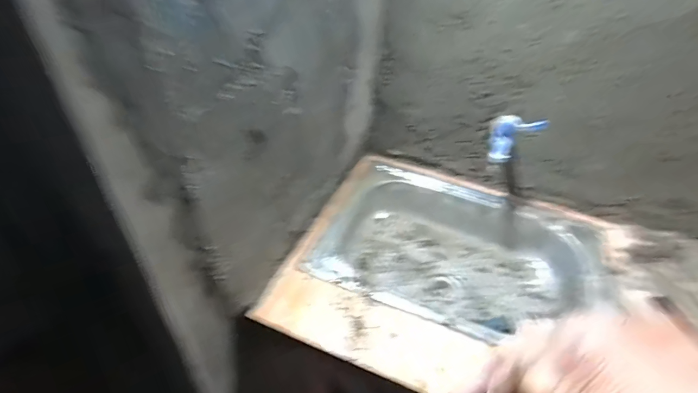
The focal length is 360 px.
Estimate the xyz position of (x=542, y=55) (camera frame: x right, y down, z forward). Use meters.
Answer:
(0.391, -0.285, 0.723)

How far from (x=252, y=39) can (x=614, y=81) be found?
26.78 inches

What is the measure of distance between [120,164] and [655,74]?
83.3 cm

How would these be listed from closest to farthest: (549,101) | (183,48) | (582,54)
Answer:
(183,48) < (582,54) < (549,101)

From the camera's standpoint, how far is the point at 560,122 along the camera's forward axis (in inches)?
31.06

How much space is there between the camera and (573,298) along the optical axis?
69.9 centimetres

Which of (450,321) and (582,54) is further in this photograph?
(582,54)

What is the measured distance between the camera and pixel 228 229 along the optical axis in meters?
0.47

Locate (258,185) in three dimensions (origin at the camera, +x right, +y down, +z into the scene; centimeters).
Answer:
(-12.8, -1.6, 50.4)

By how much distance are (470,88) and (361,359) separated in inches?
24.00

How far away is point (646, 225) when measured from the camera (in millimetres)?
792

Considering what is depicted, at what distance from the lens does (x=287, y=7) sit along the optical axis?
44.0 cm

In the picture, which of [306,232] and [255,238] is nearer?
[255,238]

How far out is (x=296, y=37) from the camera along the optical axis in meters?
0.48

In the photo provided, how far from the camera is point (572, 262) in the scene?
76.0cm

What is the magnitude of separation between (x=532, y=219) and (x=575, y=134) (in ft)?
0.69

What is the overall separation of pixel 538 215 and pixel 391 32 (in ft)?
1.73

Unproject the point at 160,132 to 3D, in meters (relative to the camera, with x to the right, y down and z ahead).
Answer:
(-0.172, -0.058, 0.327)

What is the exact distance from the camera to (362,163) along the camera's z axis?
3.049 ft

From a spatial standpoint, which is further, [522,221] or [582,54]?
[522,221]

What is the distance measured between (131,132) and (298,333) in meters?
0.37

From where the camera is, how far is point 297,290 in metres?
0.61

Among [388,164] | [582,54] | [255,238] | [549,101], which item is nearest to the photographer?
[255,238]
